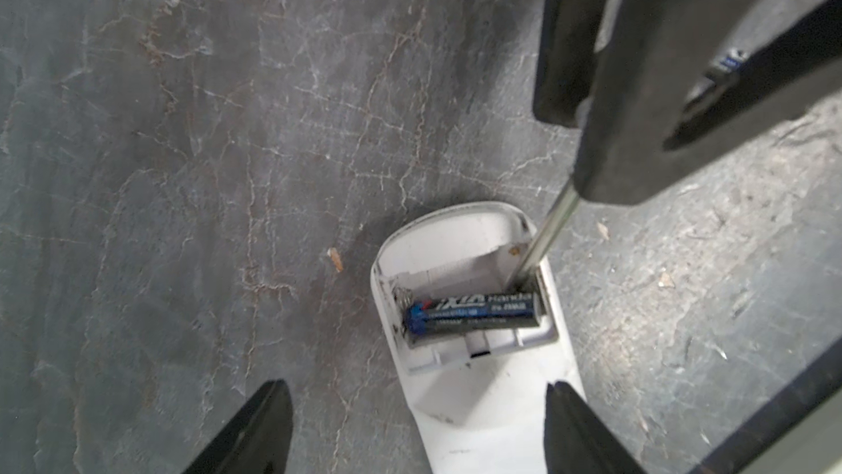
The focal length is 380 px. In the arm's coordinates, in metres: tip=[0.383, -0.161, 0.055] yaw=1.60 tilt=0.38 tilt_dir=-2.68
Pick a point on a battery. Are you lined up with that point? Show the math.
Battery: pixel (476, 311)
Where the gripper would land: (424, 348)
Error right in the picture ≈ 0.016 m
Error up in the picture ≈ 0.014 m
Picture right, in the arm's axes = (cos(yaw), sin(yaw)) = (cos(1.60), sin(1.60)) = (-0.029, 1.000)
Picture up, in the arm's axes = (-sin(yaw), cos(yaw)) = (-1.000, -0.029)
Move = error right × picture right + error up × picture up = 0.016 × (-0.029, 1.000) + 0.014 × (-1.000, -0.029) = (-0.014, 0.016) m
Target = tip + move = (0.383, -0.161) + (-0.014, 0.016) = (0.369, -0.145) m
Distance to move = √((-0.014)² + 0.016²) = 0.021 m
Lined up (within 0.02 m)? 0.021 ≥ 0.02, so no
